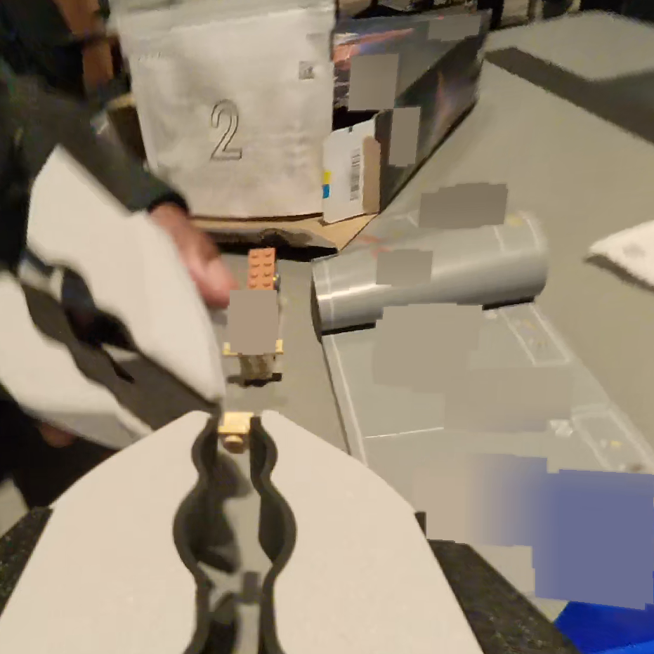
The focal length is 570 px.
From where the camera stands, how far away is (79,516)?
0.272 feet

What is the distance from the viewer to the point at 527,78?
74.2 cm

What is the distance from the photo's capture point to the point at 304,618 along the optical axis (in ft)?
0.228

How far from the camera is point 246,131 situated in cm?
47.3

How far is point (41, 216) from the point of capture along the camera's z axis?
17.1cm

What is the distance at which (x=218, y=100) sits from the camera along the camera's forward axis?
0.474 metres
